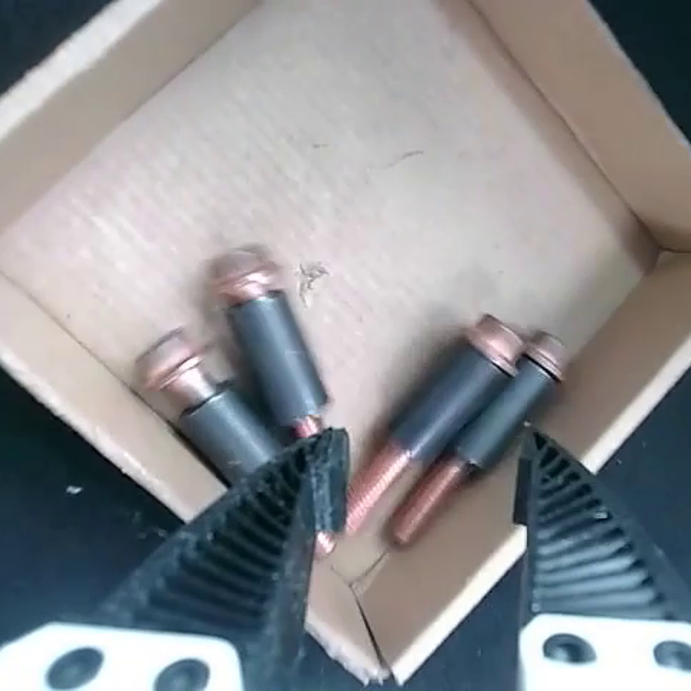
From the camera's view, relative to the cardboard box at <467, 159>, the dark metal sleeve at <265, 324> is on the left.
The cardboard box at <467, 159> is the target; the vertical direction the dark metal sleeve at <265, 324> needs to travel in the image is up.
